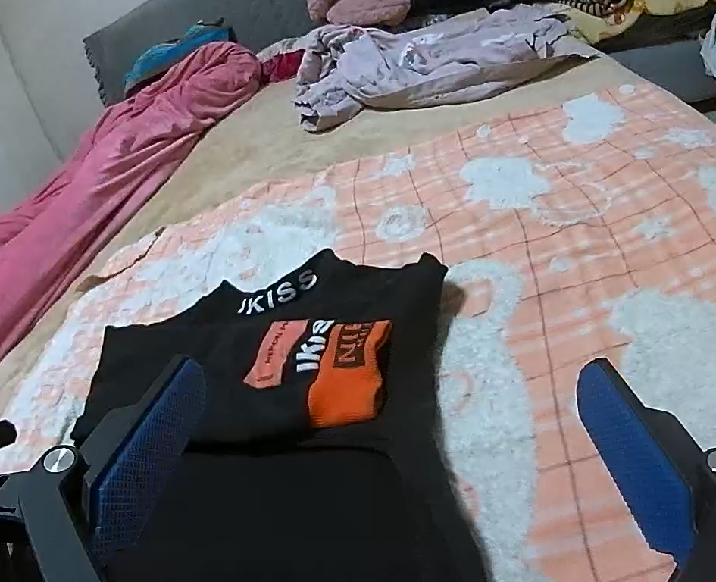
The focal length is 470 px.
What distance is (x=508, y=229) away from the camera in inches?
16.88

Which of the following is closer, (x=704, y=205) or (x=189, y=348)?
(x=704, y=205)

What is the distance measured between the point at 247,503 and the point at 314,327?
153mm

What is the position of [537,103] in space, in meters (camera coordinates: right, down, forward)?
(0.282, -0.291, 0.650)

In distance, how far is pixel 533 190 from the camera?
46.3cm

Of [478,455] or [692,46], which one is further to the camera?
[692,46]

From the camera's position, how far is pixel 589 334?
29.7cm

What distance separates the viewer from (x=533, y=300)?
0.35m

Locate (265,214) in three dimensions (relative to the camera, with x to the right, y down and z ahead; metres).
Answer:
(-0.133, -0.108, 0.649)

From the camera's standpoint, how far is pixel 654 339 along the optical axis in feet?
0.88

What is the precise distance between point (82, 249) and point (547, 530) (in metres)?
0.97

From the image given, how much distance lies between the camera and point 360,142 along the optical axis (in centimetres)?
77.3

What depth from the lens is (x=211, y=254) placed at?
632 millimetres

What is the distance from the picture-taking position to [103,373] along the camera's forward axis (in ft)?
1.45

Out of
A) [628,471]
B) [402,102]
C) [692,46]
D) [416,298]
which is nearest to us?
[628,471]

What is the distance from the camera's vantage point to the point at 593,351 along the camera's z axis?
0.28 meters

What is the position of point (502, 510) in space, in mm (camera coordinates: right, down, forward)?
(77, 124, 229)

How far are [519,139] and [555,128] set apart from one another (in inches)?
2.11

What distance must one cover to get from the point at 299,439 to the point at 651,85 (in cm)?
65.5

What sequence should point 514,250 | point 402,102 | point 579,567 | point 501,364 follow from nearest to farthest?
point 579,567 < point 501,364 < point 514,250 < point 402,102

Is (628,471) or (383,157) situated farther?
(383,157)

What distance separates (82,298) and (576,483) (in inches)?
30.59

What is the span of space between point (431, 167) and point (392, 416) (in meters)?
0.40
